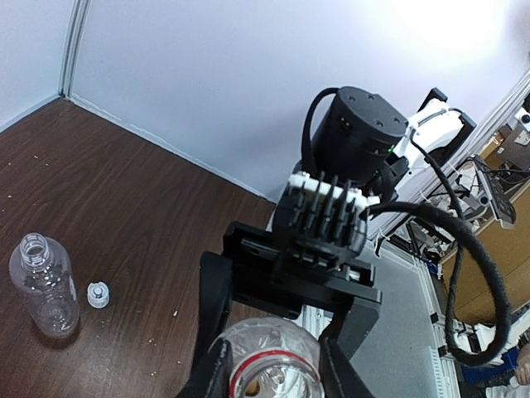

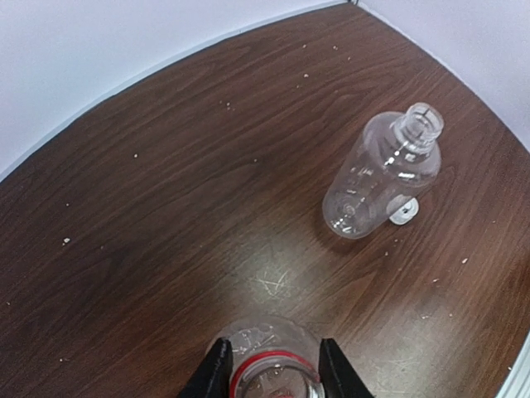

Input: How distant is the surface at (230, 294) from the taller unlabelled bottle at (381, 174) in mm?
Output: 184 mm
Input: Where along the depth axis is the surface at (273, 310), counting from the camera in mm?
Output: 269 mm
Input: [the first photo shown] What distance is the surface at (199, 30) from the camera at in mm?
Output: 507 mm
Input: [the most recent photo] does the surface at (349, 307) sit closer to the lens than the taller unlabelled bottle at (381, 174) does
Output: No
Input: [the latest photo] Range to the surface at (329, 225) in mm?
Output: 298 mm
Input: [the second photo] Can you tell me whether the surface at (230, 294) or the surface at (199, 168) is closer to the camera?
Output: The surface at (230, 294)
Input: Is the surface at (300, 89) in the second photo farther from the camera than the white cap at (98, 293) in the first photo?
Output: Yes
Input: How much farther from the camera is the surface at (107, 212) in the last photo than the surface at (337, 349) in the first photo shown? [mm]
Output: 208 mm
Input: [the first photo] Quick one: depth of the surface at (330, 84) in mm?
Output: 556 mm
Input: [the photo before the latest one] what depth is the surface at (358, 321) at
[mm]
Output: 147 mm
